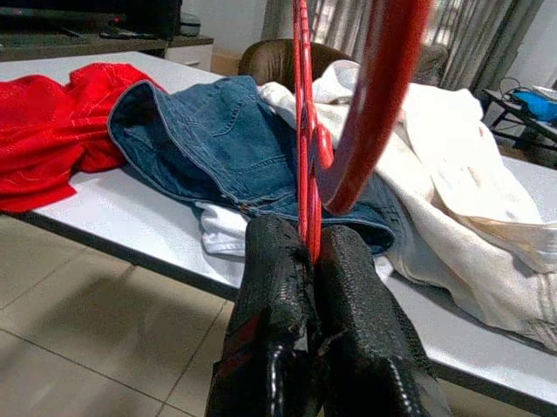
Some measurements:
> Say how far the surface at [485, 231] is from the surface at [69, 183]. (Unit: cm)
37.9 centimeters
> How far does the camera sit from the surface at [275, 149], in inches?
15.3 inches
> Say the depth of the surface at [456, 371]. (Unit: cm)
25.2 centimeters
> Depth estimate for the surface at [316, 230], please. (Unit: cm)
8.7 centimeters
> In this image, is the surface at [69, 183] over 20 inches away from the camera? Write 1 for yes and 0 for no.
0
